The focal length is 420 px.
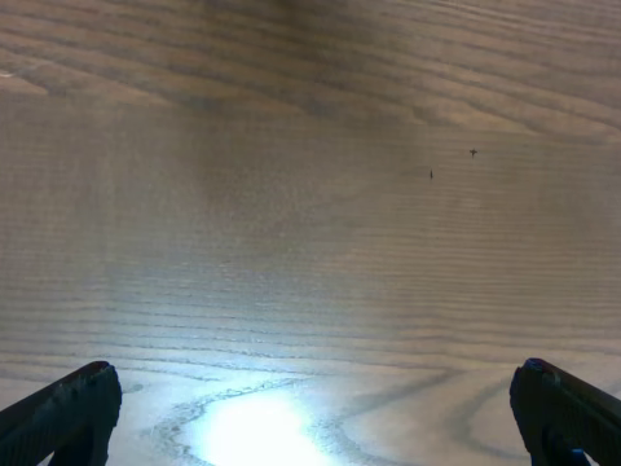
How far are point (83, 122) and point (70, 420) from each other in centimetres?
23.4

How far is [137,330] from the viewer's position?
0.883 feet

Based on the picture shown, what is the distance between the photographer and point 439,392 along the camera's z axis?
0.306 m

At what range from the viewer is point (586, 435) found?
69 millimetres

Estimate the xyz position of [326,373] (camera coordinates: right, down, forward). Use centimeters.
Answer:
(1.1, 9.7, 29.1)

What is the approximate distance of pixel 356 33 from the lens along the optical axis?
0.294 metres

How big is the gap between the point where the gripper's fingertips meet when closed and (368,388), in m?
0.219

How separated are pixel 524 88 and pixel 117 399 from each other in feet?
1.109

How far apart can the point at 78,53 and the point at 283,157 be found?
14.3 centimetres

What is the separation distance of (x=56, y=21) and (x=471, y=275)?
0.325m

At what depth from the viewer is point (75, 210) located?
26.3cm

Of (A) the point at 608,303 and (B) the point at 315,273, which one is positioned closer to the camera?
(B) the point at 315,273

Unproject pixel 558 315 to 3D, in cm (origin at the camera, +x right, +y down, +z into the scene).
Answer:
(19.4, 6.4, 32.3)

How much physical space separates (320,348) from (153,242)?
0.432ft

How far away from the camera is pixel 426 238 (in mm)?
304

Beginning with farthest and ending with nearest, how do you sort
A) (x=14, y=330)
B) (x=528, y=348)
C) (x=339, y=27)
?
(x=528, y=348) → (x=339, y=27) → (x=14, y=330)

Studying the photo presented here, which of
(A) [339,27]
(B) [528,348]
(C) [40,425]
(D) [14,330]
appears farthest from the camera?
(B) [528,348]

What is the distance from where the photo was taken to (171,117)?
27.3cm

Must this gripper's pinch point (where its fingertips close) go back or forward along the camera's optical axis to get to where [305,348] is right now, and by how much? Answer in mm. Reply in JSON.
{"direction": "forward", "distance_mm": 193}

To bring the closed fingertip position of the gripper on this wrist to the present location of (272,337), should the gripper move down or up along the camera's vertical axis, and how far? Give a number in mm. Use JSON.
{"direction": "down", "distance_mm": 36}

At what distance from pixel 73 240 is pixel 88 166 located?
1.85 inches

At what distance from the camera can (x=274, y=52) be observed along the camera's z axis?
0.284 meters

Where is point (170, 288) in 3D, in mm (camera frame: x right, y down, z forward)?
(-91, 36, 273)

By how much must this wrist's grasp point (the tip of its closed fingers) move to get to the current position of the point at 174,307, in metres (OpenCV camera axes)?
(-0.089, 0.014, 0.178)

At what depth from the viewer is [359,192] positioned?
295 mm

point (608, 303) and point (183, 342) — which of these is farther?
point (608, 303)
